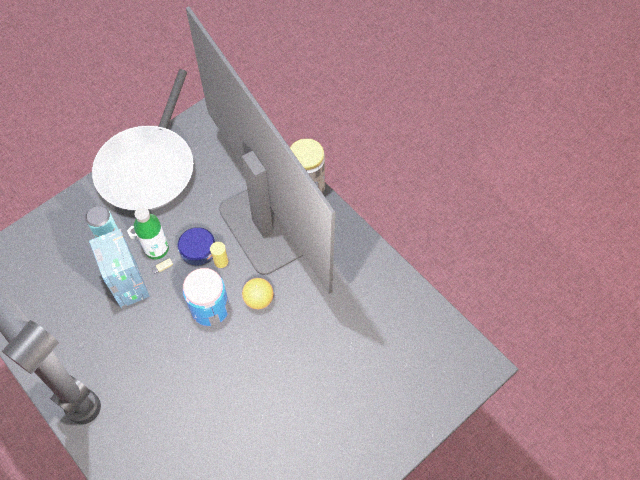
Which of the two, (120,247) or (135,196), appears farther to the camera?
(135,196)

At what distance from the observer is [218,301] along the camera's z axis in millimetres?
1554

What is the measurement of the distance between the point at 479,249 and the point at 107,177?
1429mm

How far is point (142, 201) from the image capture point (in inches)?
70.27

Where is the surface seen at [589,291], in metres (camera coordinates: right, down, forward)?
(0.952, 0.182, 2.635)

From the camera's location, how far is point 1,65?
10.200 feet

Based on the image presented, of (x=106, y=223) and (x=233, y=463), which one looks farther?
(x=106, y=223)

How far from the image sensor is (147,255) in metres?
1.71

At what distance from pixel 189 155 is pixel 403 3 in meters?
1.82

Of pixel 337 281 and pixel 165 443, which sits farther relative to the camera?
pixel 337 281

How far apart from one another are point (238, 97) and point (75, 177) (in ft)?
5.35

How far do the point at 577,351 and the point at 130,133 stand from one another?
1.64m

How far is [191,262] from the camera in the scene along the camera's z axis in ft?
5.56

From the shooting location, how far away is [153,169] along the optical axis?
1.83 metres

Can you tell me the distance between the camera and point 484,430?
2.41 meters

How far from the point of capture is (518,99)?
3.03 metres

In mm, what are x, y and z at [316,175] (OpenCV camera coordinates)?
(-8, -147, 1695)
